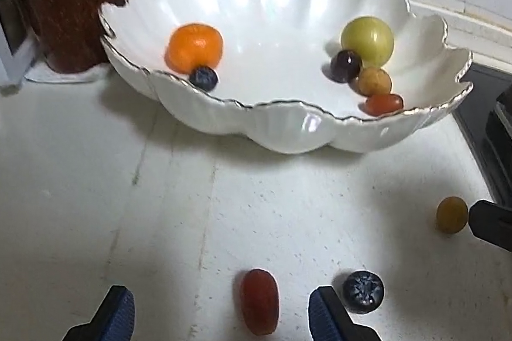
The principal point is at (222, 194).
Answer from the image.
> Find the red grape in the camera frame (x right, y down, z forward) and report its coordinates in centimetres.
1.8, 4.6, 15.8
